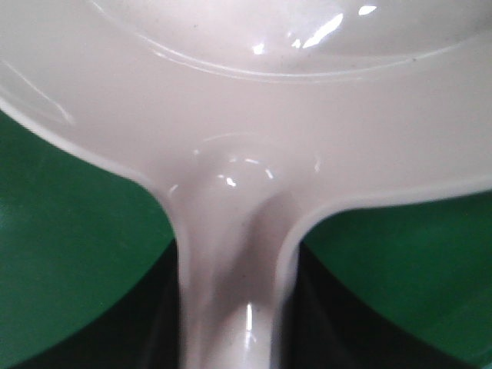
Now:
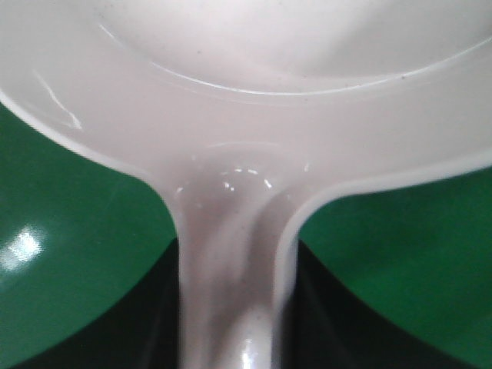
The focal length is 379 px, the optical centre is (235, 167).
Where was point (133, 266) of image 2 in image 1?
[63, 252]
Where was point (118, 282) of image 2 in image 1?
[45, 271]
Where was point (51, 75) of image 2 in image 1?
out of view
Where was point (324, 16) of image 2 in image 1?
out of view
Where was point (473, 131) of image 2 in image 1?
out of view
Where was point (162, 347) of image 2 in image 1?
on the gripper
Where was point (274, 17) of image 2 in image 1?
out of view
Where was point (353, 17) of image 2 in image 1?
out of view
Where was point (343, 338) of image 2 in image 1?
on the gripper
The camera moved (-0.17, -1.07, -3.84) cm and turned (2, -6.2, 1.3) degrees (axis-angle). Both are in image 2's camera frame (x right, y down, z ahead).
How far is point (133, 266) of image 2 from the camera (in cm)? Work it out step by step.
Match in image 1: (63, 252)
Lens distortion: small
Corrected for the turn = (63, 252) rotated by (-2, 6.2, -1.3) degrees = (111, 266)
Shift in x = 111 − 133 = -22 px
Pixels from centre = 111 − 235 = -124 px
Depth = (focal length × move right − pixels from centre × move ahead) ÷ shift = (379 × (-0.17) − (-124) × (-3.84)) ÷ (-22) = (-64.43 − 476.16) ÷ (-22) = -540.59 ÷ (-22) = 24.6 cm
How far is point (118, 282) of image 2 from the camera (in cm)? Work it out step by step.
Match in image 1: (45, 271)
Lens distortion: small
Corrected for the turn = (45, 271) rotated by (-2, 6.2, -1.3) degrees = (95, 284)
Shift in x = 95 − 118 = -23 px
Pixels from centre = 95 − 235 = -140 px
Depth = (focal length × move right − pixels from centre × move ahead) ÷ shift = (379 × (-0.17) − (-140) × (-3.84)) ÷ (-23) = (-64.43 − 537.6) ÷ (-23) = -602.03 ÷ (-23) = 26.2 cm
